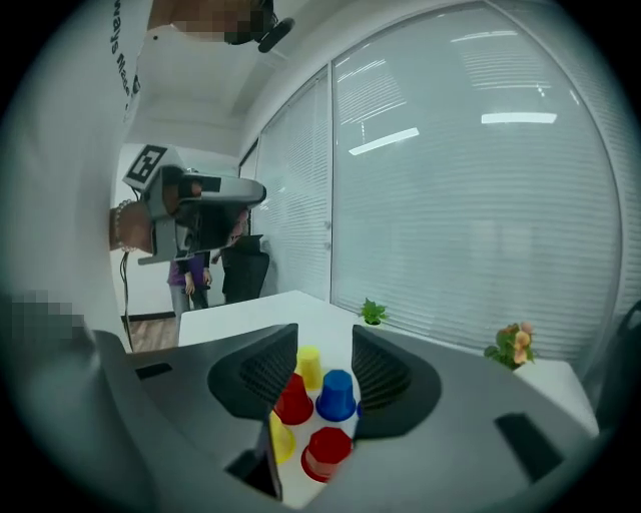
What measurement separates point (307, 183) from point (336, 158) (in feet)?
0.72

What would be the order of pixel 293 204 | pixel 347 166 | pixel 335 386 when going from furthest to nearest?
pixel 293 204 → pixel 347 166 → pixel 335 386

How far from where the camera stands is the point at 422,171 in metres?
0.41

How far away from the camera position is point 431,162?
1.248 ft

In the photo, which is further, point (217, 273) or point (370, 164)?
point (217, 273)

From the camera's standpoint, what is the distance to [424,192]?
0.41 m

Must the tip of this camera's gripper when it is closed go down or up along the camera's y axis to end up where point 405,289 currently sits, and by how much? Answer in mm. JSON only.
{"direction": "down", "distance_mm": 64}

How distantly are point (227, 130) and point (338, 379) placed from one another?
3.02 metres

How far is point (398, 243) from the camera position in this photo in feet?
1.61

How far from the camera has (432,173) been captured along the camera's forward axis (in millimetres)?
385

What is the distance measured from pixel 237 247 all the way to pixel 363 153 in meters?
1.18

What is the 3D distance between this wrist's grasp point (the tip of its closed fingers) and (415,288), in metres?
0.47

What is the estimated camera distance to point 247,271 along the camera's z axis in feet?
3.66

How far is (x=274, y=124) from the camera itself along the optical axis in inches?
44.86

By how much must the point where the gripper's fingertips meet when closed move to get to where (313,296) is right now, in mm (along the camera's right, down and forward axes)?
(-35, 165, 680)

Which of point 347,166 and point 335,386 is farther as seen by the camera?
point 347,166

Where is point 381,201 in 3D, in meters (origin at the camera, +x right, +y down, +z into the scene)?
(0.221, -0.198, 0.527)

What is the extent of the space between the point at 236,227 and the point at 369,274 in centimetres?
50.1

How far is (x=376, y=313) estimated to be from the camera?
0.44 meters

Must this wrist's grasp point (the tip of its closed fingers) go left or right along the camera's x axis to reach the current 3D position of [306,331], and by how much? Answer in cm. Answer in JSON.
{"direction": "left", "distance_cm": 4.2}

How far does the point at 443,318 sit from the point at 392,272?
0.752 ft

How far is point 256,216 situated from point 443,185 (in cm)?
140.9

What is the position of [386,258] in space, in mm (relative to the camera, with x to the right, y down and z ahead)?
(233, 11, 526)

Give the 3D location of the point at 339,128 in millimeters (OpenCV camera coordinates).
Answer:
(86, -636, 631)

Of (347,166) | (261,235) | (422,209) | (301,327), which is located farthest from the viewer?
(261,235)

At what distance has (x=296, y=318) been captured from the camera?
54.9 cm
